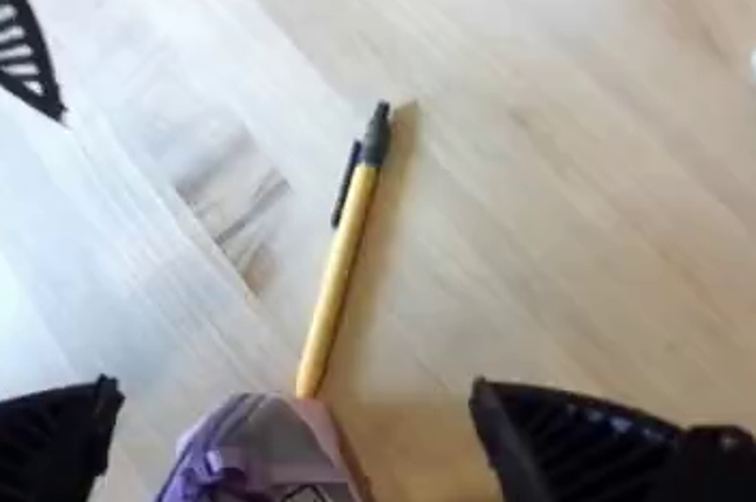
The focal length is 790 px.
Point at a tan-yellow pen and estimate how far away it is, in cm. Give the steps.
Position in the image: (368, 157)
Edges: (301, 397), (384, 102)
Size in pixels = √((384 - 301)² + (397 - 102)²) = 306 px
Physical size ≈ 14.4 cm
Depth = focal length · physical size / size in pixels = 790 · 14.4 / 306 = 37.2 cm
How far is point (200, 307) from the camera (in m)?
0.373
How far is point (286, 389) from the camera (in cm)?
35.5
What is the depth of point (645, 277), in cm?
33.1
